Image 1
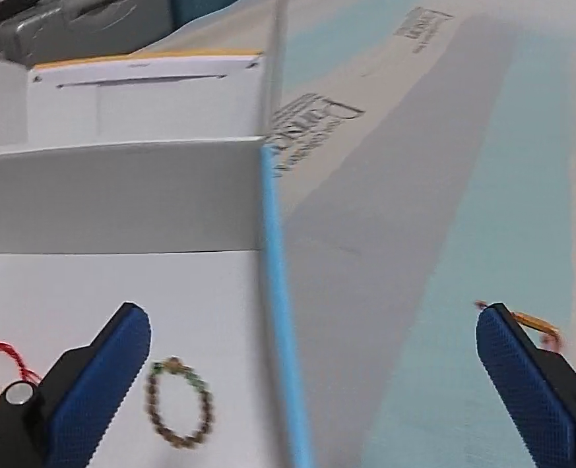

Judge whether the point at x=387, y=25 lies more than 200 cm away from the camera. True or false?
false
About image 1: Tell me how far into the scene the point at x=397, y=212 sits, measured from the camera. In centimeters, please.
about 41.8 cm
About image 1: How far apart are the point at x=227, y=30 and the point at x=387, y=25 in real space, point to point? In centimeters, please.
about 37.7 cm
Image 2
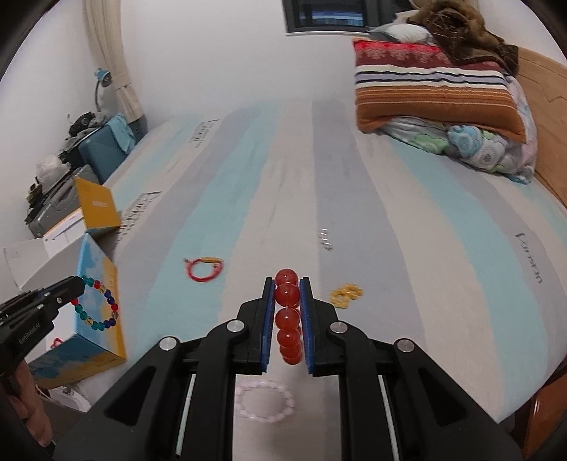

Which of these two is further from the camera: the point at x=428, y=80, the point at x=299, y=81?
the point at x=299, y=81
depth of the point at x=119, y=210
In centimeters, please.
about 55.7 cm
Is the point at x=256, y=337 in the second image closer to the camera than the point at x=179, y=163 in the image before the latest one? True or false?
true
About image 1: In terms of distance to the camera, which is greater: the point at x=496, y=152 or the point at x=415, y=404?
the point at x=496, y=152
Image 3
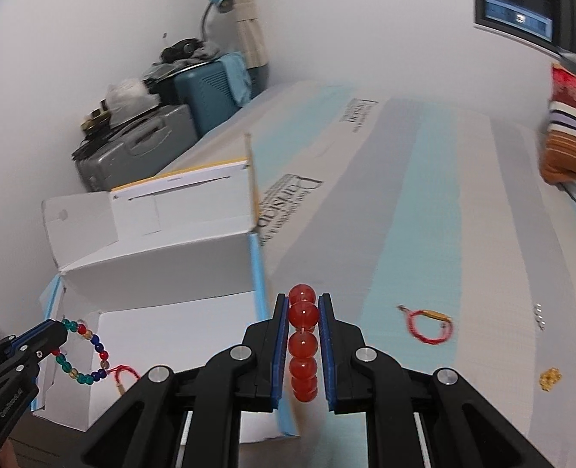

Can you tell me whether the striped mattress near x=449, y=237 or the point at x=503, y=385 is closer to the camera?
the point at x=503, y=385
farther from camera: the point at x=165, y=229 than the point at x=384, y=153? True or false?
false
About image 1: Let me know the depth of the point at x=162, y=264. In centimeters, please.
about 35.9 cm
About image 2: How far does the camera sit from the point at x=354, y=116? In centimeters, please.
about 84.5 cm
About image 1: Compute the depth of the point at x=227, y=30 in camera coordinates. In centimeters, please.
about 78.5 cm
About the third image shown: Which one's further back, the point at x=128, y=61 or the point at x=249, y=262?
the point at x=128, y=61
